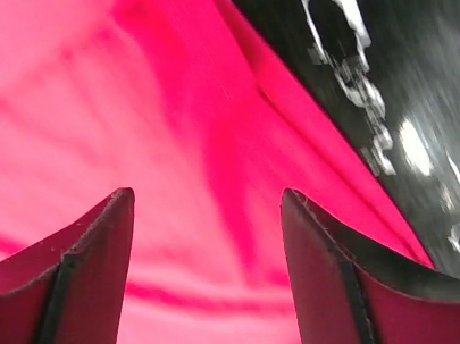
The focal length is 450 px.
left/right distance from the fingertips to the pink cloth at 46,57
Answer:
7.2 cm left, approximately.
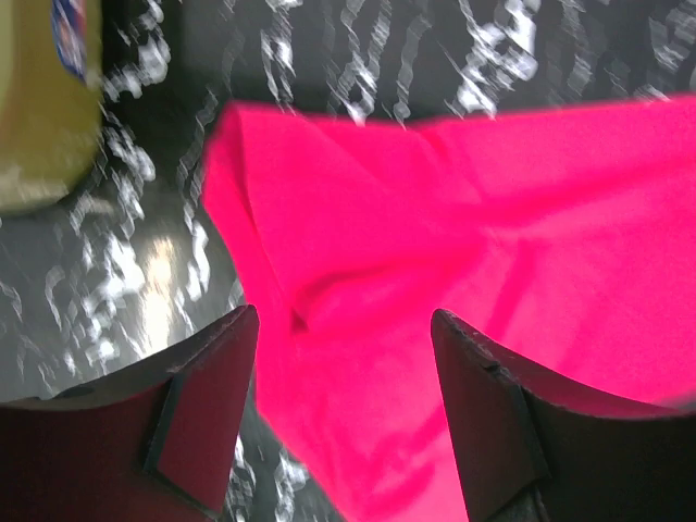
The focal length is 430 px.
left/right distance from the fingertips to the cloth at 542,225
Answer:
17.1 cm right, approximately.
